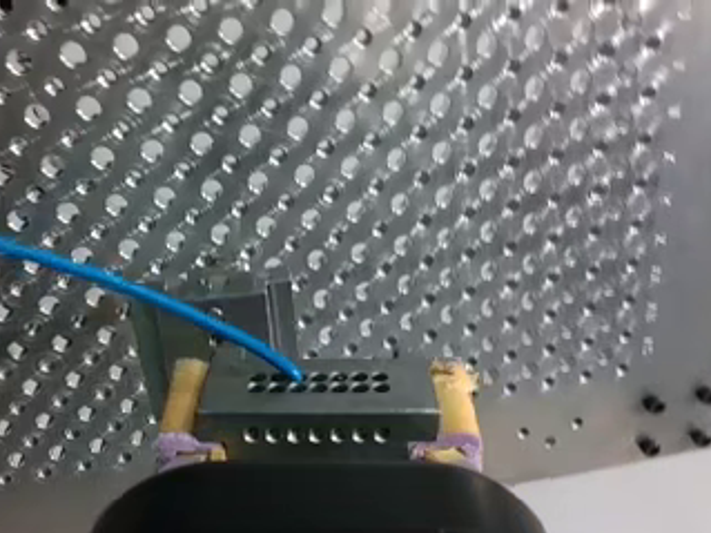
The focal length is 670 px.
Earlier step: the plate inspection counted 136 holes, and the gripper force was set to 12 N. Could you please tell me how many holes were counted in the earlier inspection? 136 holes
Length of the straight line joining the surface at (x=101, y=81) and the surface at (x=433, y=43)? 12.9 centimeters
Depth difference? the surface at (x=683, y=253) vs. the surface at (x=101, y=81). 7.9 centimeters
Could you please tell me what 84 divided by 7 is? It is 12.
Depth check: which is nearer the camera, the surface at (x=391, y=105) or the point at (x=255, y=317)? the point at (x=255, y=317)
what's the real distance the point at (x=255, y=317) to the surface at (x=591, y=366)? 22.8 centimeters
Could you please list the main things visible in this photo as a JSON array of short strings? ["perforated metal plate", "grey block with rows of holes", "blue cable or tube", "two yellowish gripper fingers with purple parts", "black rounded object at the bottom edge"]
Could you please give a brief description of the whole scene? A grey block with rows of holes sits between two yellowish fingers with purple parts, and a blue cable or tube reaches it from the left. Behind it is a shiny metal plate covered in many round holes. A black rounded shape is visible at the bottom edge.
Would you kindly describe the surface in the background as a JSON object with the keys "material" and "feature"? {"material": "shiny, metallic-looking", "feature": "many rows of round holes"}
